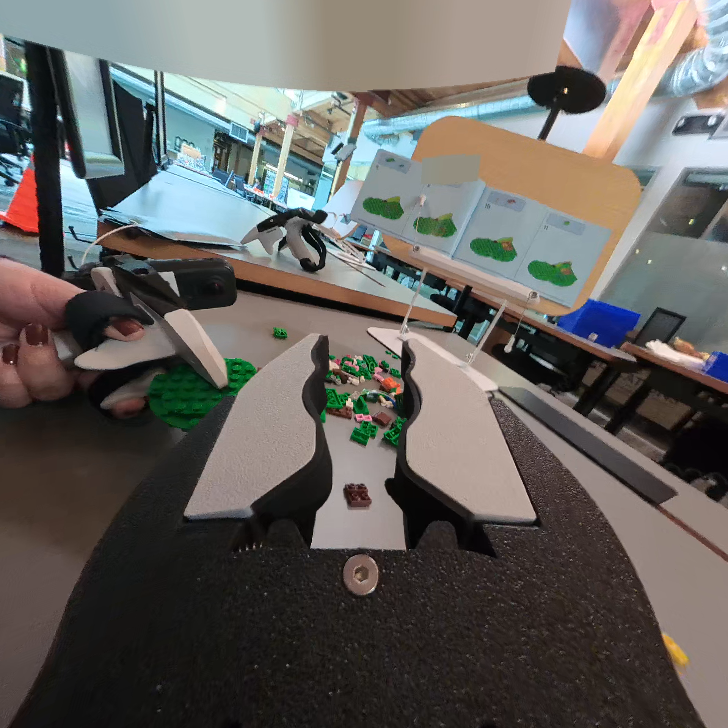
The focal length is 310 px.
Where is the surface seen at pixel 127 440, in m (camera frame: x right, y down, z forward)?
(-0.150, 0.048, 0.194)

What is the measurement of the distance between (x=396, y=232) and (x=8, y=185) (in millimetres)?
4537

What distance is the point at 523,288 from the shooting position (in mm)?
452

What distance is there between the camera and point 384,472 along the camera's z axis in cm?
25.0

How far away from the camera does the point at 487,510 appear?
0.06 metres

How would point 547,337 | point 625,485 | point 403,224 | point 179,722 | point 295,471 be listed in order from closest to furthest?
point 179,722 < point 295,471 < point 625,485 < point 403,224 < point 547,337

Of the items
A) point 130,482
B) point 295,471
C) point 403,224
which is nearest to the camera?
point 295,471

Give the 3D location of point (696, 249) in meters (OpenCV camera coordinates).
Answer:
(3.116, -1.074, 2.861)

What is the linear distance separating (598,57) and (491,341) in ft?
6.95

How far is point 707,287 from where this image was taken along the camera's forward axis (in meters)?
2.79

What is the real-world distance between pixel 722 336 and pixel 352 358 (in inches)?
154.46

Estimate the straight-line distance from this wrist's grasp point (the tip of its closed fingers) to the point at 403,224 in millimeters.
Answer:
429

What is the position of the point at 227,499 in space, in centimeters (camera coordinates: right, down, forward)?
(-2.9, 2.8, 6.4)

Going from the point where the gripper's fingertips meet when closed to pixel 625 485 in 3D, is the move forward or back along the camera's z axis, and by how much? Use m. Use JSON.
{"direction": "forward", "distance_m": 0.247}

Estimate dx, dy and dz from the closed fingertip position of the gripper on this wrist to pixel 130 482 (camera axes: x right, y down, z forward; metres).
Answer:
(-0.131, 0.076, 0.027)

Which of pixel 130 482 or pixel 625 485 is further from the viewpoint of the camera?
pixel 625 485

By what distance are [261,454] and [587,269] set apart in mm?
544

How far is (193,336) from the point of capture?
0.18m

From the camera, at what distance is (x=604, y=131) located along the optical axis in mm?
2306

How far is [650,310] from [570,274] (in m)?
3.71

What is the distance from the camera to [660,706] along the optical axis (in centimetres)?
4.0

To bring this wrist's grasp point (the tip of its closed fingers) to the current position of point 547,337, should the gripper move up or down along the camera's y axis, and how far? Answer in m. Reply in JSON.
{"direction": "up", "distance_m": 0.142}

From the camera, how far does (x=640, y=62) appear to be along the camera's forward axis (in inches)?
84.42

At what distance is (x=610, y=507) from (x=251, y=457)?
40.2 centimetres

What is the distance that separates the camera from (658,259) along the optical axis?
120.57 inches

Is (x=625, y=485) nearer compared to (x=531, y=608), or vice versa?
(x=531, y=608)

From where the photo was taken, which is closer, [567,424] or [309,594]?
[309,594]
